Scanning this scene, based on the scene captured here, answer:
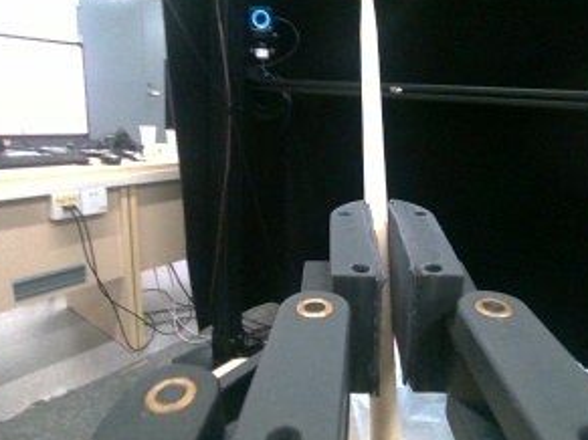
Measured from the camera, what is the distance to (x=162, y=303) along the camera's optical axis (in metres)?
2.106

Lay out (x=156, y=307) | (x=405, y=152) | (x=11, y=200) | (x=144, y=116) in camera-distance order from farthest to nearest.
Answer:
(x=144, y=116), (x=156, y=307), (x=11, y=200), (x=405, y=152)

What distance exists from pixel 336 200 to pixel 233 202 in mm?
356

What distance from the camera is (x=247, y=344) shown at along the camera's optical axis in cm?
164.7

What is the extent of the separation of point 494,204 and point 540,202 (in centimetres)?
11.0

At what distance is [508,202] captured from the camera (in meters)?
1.039

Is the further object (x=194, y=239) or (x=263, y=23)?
(x=194, y=239)

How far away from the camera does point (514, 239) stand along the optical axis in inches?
41.20

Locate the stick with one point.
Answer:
(370, 124)

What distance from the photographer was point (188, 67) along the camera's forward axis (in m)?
1.352

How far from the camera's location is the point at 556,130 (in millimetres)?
930

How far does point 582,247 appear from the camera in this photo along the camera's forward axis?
942 mm

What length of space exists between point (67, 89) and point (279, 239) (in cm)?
96.8

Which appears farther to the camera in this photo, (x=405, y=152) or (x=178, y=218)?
(x=178, y=218)

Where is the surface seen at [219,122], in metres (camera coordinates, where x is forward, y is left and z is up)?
(1.445, 0.239, 0.318)

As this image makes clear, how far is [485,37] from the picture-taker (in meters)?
0.991

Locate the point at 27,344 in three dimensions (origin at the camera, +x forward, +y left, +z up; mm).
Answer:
(1804, 1032, -484)

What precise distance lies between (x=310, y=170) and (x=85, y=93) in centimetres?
94.8
